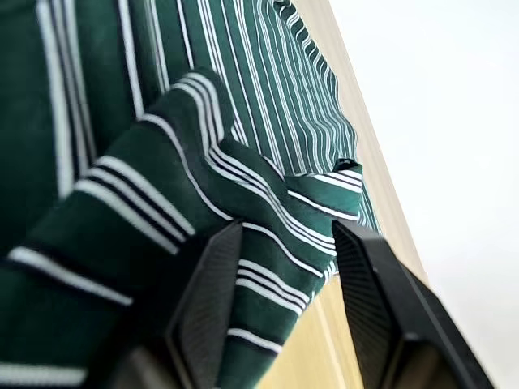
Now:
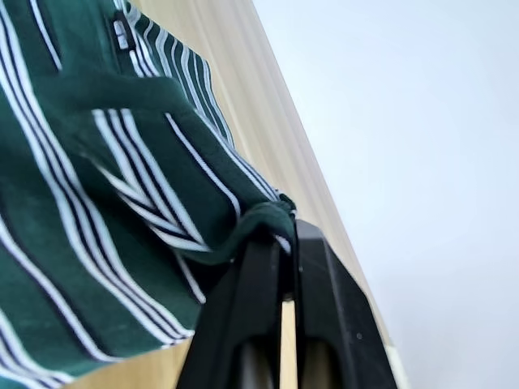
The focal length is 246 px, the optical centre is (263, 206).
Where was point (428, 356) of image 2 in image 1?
[503, 347]
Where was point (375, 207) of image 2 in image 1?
[468, 195]
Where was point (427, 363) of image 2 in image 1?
[501, 353]
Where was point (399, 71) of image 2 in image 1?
[512, 52]
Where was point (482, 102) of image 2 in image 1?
out of view
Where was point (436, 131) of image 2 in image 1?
out of view
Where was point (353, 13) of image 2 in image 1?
out of view
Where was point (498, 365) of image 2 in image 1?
out of view
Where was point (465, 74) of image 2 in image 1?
out of view
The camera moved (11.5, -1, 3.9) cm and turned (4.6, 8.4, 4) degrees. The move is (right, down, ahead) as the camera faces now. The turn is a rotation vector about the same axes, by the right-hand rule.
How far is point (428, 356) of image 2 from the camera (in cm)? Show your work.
In image 1: (503, 347)
Lens distortion: too large to triangulate
Depth by eye ≈ 57.7 cm
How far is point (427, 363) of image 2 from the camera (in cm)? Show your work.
In image 1: (501, 353)
Lens distortion: too large to triangulate
Depth by eye ≈ 57.9 cm
